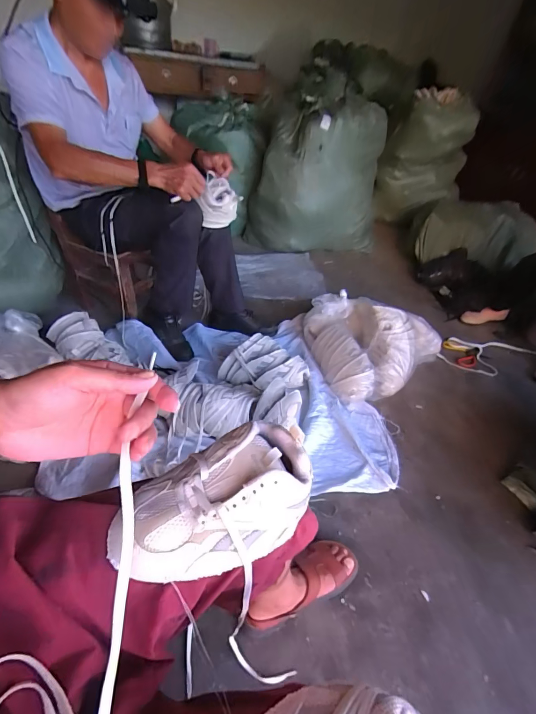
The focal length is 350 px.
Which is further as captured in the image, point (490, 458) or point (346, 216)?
point (346, 216)

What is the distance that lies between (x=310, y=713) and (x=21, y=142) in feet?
4.087

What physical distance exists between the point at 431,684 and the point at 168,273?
1123mm

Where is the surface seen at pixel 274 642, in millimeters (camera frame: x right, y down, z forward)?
(12, 554, 677)

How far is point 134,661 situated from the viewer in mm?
339

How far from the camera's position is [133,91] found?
86.8 centimetres

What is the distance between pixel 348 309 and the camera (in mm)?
1214

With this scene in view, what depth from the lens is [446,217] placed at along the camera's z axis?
1648 mm

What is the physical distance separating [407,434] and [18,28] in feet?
4.433

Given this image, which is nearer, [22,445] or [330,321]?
[22,445]

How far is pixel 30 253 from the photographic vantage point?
42.91 inches

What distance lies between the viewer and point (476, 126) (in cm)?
165.3

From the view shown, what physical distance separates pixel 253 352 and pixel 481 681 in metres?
0.893

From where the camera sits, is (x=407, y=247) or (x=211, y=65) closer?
(x=211, y=65)

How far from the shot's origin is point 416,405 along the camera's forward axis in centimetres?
114.7

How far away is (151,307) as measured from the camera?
1.162 meters

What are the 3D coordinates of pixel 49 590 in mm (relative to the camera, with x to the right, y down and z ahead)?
(-203, 217, 324)

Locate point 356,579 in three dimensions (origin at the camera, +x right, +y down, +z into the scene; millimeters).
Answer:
(194, 487, 764)

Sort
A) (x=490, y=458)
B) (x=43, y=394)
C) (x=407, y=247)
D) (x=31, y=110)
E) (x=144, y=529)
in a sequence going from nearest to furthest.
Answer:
(x=43, y=394)
(x=144, y=529)
(x=31, y=110)
(x=490, y=458)
(x=407, y=247)

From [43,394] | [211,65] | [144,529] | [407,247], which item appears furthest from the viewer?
[407,247]

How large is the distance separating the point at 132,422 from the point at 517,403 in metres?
1.307

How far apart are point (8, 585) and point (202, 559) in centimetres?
17.2

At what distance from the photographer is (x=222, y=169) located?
0.965 meters
